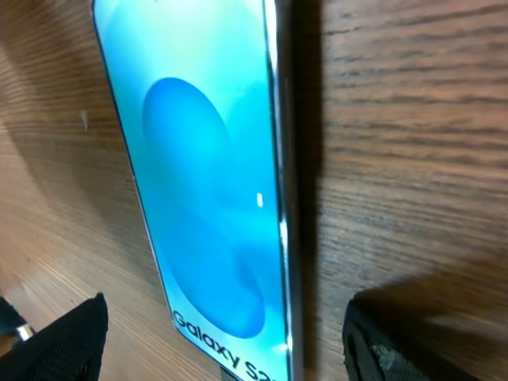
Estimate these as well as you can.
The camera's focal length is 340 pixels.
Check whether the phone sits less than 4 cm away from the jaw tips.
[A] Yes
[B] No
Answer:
[B] No
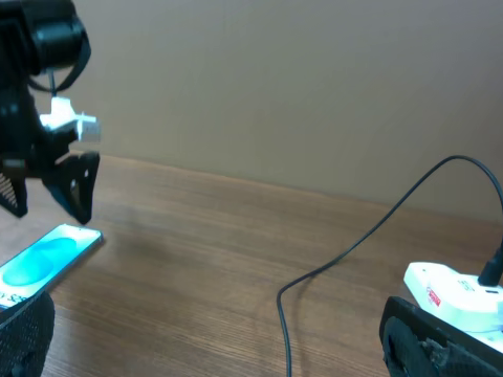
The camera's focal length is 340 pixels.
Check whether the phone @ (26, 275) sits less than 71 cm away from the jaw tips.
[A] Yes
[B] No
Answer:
[A] Yes
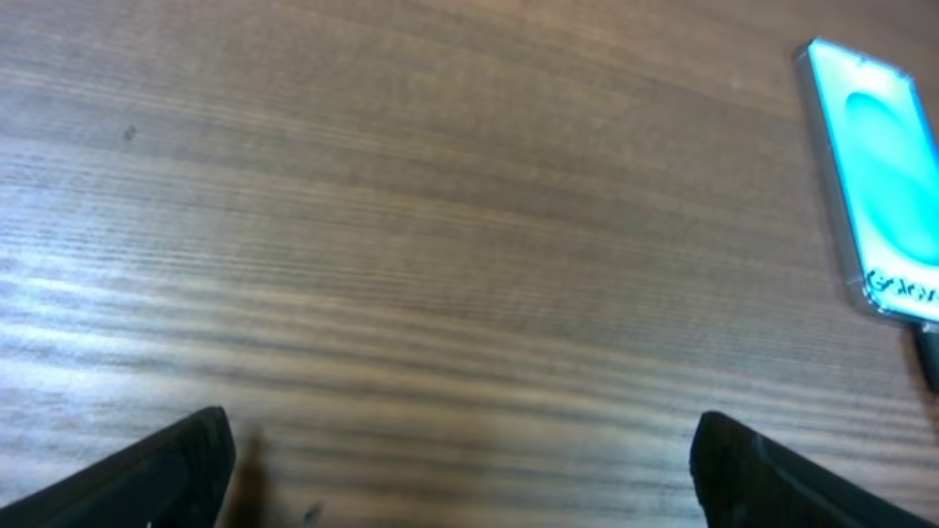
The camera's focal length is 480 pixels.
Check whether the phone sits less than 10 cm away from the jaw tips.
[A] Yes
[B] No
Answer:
[B] No
